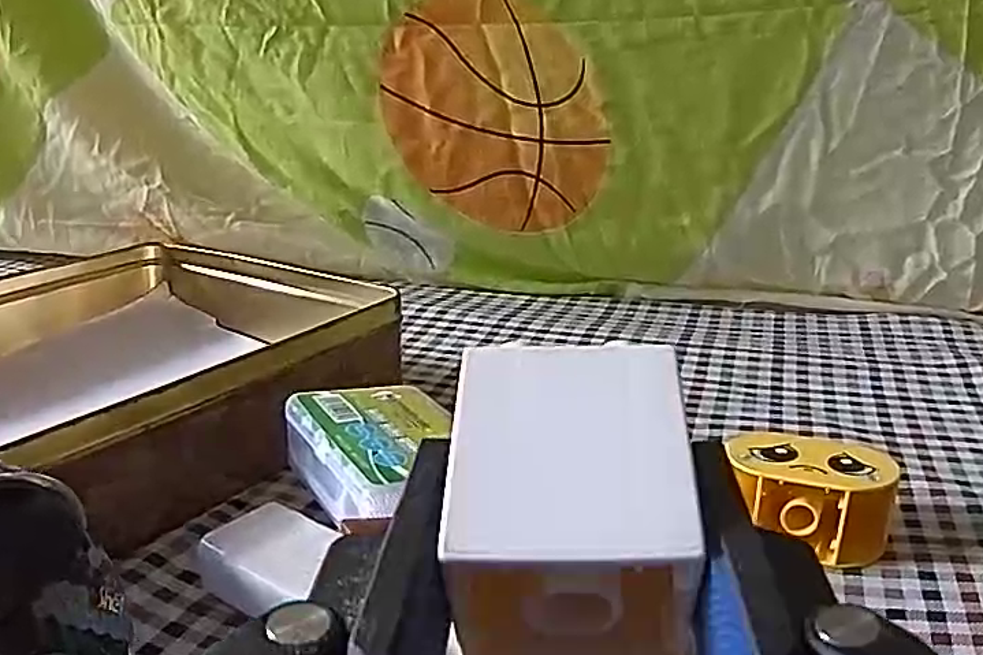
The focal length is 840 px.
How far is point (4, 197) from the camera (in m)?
0.590
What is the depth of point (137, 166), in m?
0.591
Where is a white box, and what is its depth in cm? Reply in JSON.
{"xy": [573, 505], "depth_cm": 9.7}
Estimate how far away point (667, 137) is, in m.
0.524
